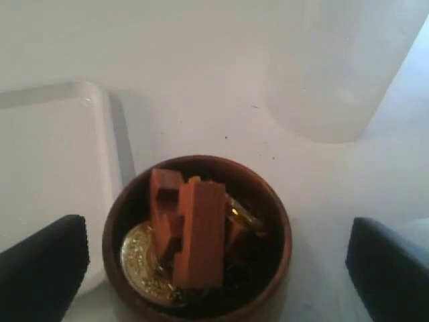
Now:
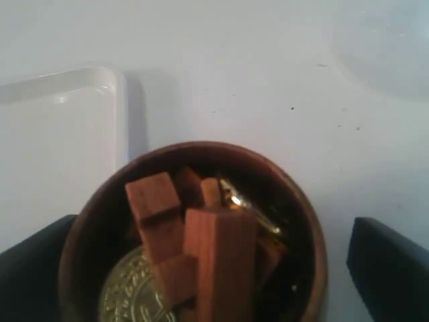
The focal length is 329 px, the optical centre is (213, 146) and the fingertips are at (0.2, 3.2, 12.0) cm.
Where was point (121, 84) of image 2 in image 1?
[106, 100]
